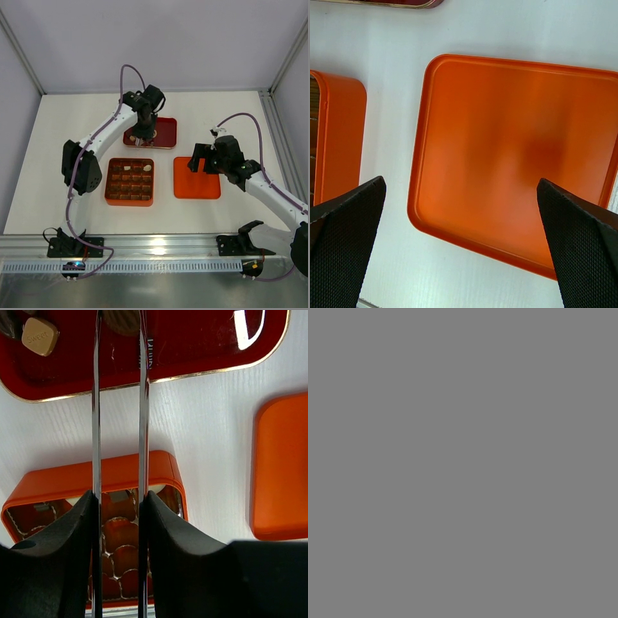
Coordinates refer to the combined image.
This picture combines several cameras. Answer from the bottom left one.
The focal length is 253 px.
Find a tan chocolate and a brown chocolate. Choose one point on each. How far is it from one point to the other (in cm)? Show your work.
Tan chocolate: pixel (40, 336), depth: about 20.5 cm
Brown chocolate: pixel (122, 320), depth: about 20.5 cm
Gap in the image plane: about 6.9 cm
Depth gap = 20.5 - 20.5 = 0.0 cm
Distance = sqrt(gap in the image plane^2 + depth gap^2) = sqrt(6.9^2 + 0.0^2) = 6.9 cm
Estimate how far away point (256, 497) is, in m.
0.29
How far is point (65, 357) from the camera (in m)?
0.22
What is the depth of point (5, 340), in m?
0.21
